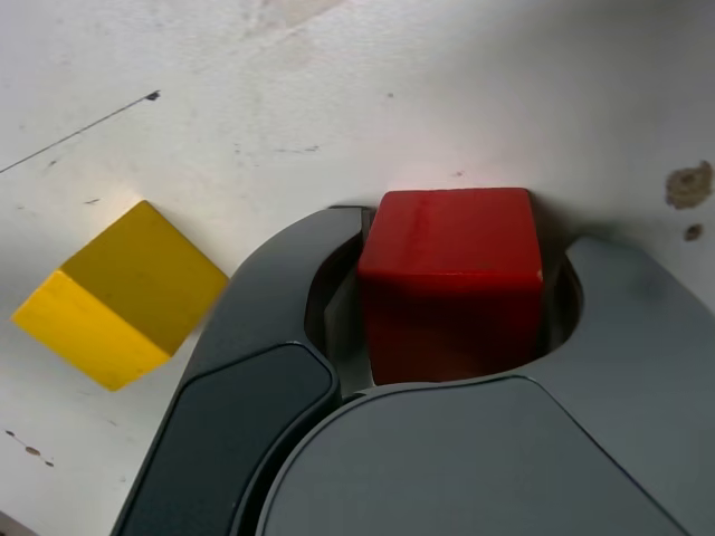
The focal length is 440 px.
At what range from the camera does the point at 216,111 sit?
12.2 cm

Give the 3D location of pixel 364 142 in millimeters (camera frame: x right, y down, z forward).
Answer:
(3, -34, 118)

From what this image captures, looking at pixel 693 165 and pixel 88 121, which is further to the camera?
pixel 88 121

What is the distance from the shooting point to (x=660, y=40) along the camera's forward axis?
0.090 m

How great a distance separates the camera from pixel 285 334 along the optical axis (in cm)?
7.9

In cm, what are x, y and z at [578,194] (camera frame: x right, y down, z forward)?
(5.9, -1.9, 11.3)

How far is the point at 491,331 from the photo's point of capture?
0.327 feet

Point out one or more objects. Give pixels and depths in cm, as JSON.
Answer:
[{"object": "red cube", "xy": [451, 286], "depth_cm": 9.5}]

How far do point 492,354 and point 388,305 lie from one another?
2.8 cm

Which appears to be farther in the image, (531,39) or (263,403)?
(531,39)

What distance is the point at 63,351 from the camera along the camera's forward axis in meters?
0.145

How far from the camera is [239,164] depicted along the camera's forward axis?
131mm

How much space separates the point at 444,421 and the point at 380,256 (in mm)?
48

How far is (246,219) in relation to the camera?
14.3cm

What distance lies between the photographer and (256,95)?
0.117 m

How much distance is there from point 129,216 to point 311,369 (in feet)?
0.334

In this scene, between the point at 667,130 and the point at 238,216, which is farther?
the point at 238,216

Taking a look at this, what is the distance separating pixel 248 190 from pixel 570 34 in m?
0.094
